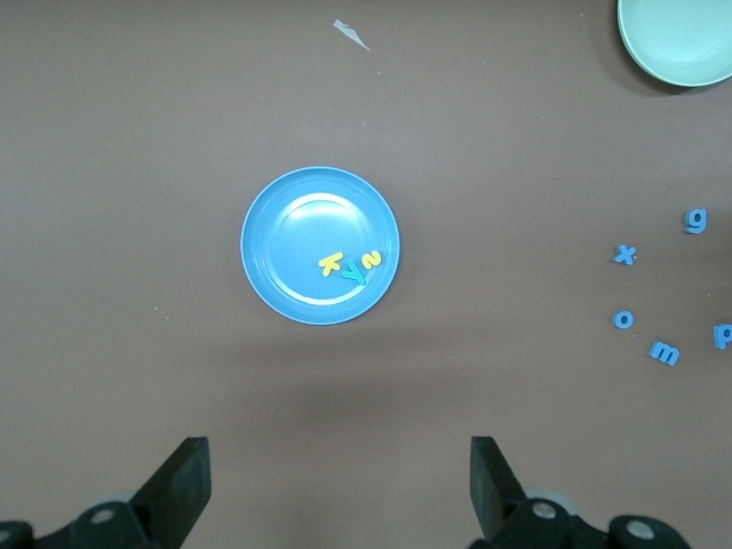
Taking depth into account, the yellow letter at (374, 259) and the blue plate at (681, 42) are 0.484 metres apart.
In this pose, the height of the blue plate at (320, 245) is 0.019 metres.
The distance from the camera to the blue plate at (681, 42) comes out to 0.568 metres.
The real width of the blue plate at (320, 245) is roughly 0.197 metres.
